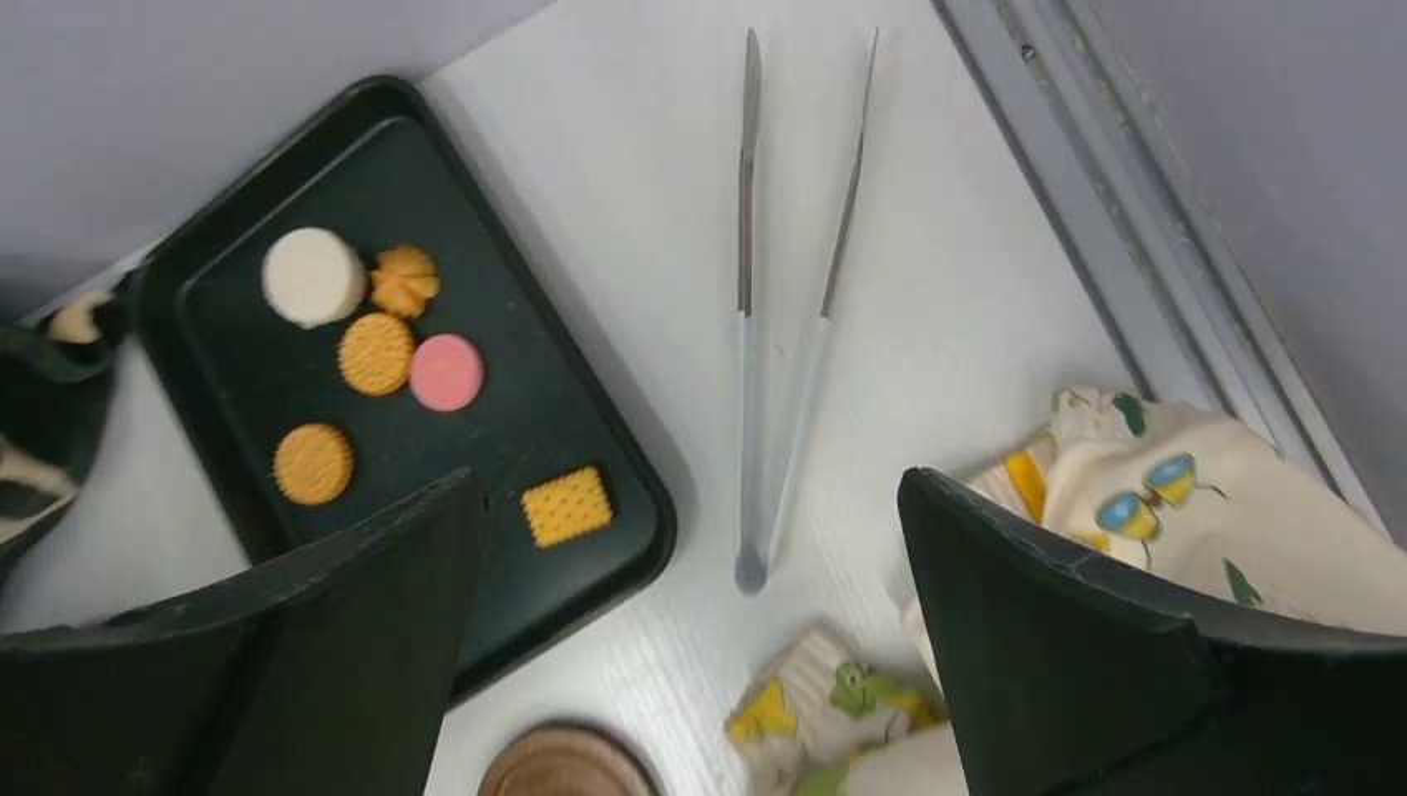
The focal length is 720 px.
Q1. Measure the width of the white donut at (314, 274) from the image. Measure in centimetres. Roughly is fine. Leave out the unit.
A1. 6

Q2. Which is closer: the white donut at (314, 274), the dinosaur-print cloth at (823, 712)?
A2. dinosaur-print cloth

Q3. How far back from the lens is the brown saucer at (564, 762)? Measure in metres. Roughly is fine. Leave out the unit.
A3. 0.39

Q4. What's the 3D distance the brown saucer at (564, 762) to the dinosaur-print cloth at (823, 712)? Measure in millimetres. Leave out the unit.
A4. 150

